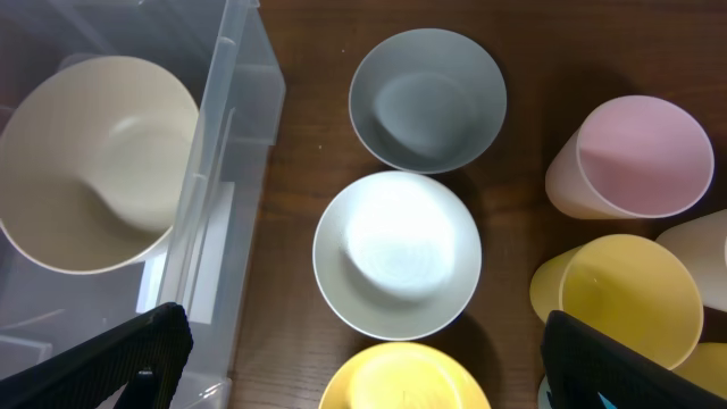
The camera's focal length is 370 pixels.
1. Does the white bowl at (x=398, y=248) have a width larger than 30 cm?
no
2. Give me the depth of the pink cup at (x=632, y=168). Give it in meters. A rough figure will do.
~0.27 m
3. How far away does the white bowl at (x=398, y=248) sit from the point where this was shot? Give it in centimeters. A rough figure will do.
~30 cm
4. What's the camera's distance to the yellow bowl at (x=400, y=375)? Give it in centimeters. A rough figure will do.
~29 cm
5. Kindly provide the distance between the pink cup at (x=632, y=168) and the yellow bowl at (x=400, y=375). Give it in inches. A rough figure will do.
~9 in
